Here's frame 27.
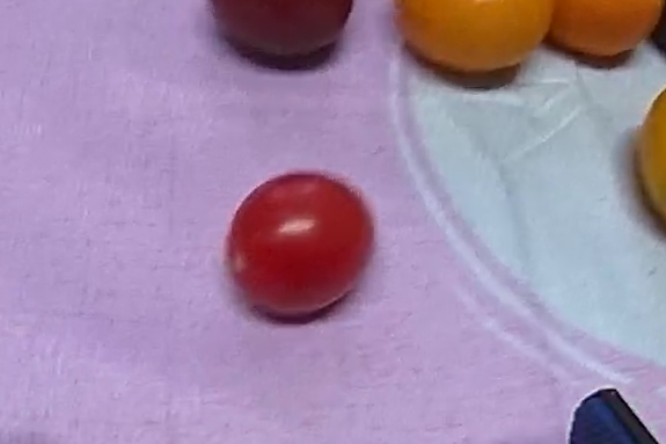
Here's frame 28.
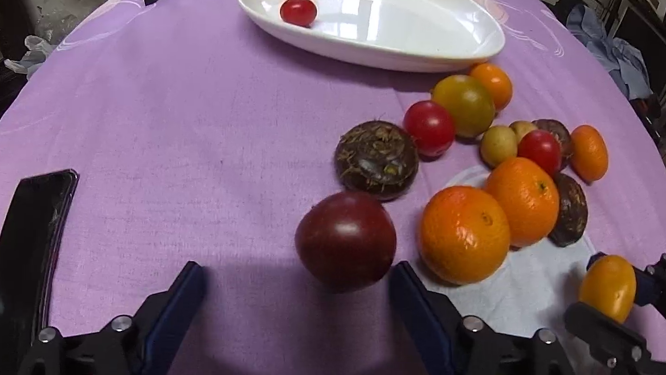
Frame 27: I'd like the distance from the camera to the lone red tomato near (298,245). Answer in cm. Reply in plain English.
13.4 cm or so.
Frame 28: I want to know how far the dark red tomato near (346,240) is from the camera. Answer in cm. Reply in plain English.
Its depth is about 9.2 cm.
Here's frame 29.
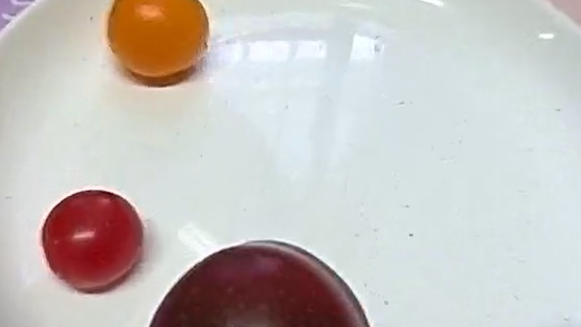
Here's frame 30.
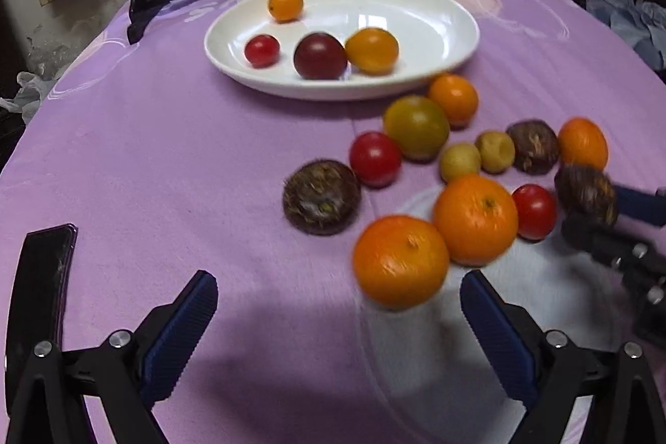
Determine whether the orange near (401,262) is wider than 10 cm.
no
